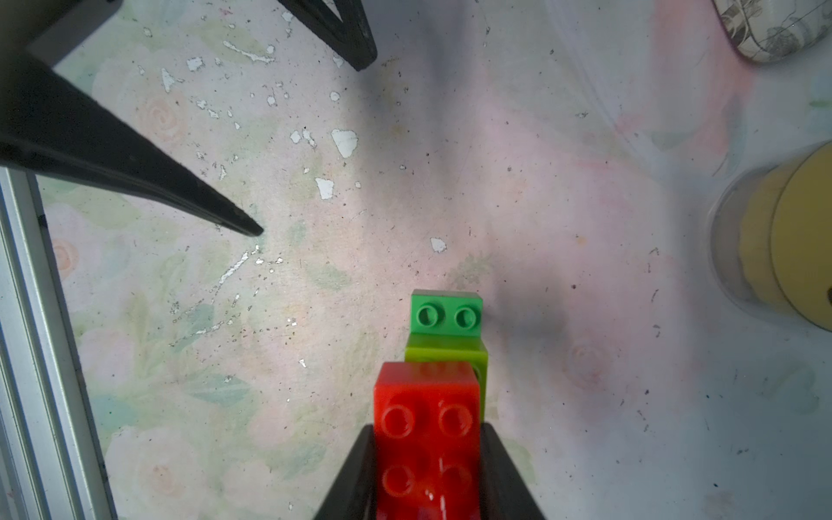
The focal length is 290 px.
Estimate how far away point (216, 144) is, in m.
0.225
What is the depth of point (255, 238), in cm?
22.9
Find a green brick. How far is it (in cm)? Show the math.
Pixel: (446, 313)
Edges: (411, 311), (481, 315)
Size in the image = √((481 − 411)² + (315 − 311)²) = 70 px
Actual size ≈ 2.6 cm
Depth = focal length × actual size / size in the image = 290 × 2.6 / 70 = 10.8 cm
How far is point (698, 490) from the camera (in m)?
0.232
